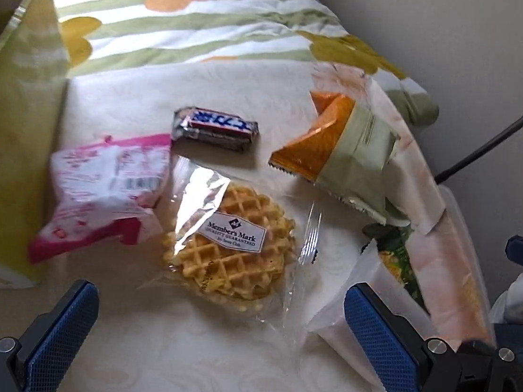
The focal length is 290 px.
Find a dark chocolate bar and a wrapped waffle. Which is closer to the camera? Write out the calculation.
Dark chocolate bar: at (216, 130), depth ≈ 24.4 cm
Wrapped waffle: at (230, 243), depth ≈ 19.0 cm
Comparison: 19.0 < 24.4
Closer to the camera: wrapped waffle
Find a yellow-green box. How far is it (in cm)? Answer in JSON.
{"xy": [1, 158], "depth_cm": 13.6}
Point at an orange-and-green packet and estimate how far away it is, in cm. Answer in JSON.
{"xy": [341, 153], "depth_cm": 21.4}
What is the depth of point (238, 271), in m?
0.187
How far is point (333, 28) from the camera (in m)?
0.676
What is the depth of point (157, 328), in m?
0.188
